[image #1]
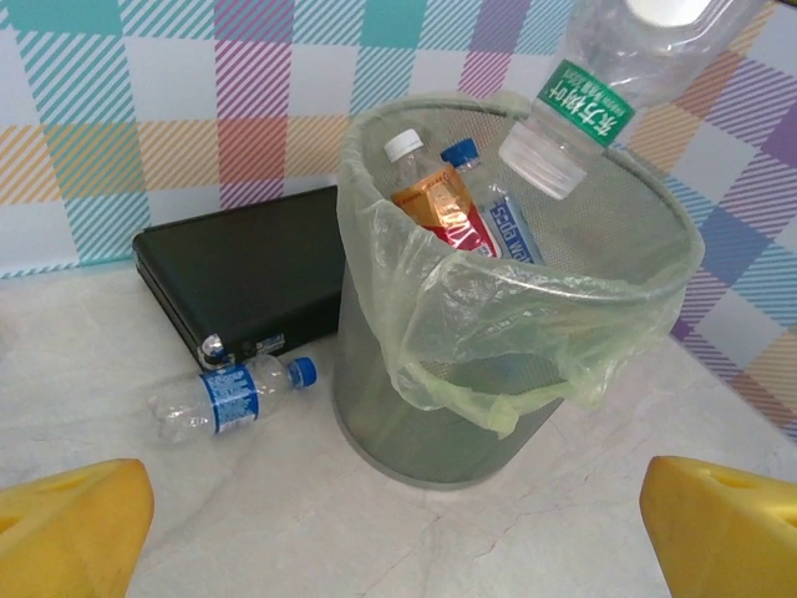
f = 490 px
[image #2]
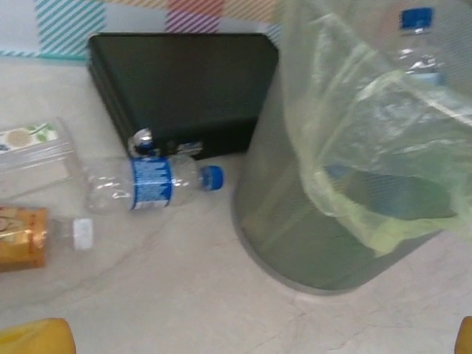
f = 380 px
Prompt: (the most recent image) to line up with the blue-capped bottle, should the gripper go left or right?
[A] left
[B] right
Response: A

